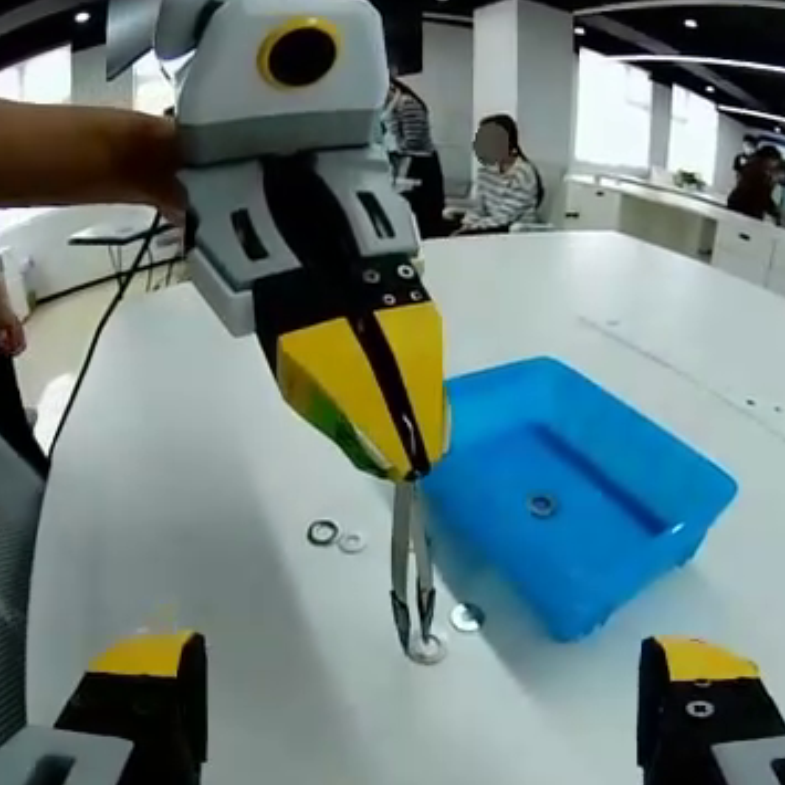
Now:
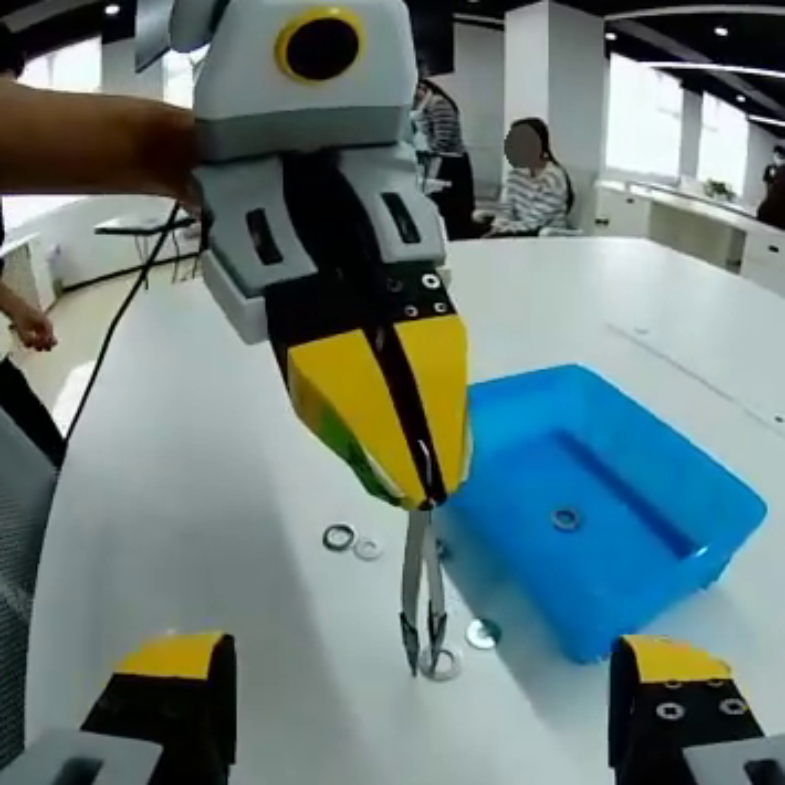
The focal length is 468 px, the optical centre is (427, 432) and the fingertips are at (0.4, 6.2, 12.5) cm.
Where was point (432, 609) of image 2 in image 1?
[420, 586]
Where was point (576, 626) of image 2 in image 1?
[555, 607]
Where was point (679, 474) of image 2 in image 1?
[653, 459]
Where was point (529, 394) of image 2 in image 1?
[503, 387]
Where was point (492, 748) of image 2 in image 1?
[480, 729]
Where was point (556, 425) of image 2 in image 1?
[529, 417]
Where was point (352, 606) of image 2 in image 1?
[338, 597]
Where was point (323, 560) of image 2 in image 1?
[308, 554]
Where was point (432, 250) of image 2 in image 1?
[405, 244]
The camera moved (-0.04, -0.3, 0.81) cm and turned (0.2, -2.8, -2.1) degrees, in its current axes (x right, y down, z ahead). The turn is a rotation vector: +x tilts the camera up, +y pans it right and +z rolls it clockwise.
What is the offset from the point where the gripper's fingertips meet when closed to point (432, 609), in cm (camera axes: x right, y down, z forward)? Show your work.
Match in image 1: (420, 586)
Lens distortion: too large to triangulate
Depth by eye ≈ 14.8 cm
Right of the camera ≈ 0.2 cm
Down from the camera ≈ 5.9 cm
Offset = (right, down, depth) - fingertips = (0.2, 5.9, 14.8) - (0.4, 6.2, 12.5) = (-0.2, -0.3, 2.3) cm
Between the fingers? no
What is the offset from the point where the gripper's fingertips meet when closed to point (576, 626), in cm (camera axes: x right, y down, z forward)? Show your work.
Match in image 1: (555, 607)
Lens distortion: too large to triangulate
Depth by eye ≈ 17.9 cm
Right of the camera ≈ 6.3 cm
Down from the camera ≈ 8.2 cm
Offset = (right, down, depth) - fingertips = (6.3, 8.2, 17.9) - (0.4, 6.2, 12.5) = (5.9, 2.0, 5.4) cm
Between the fingers? no
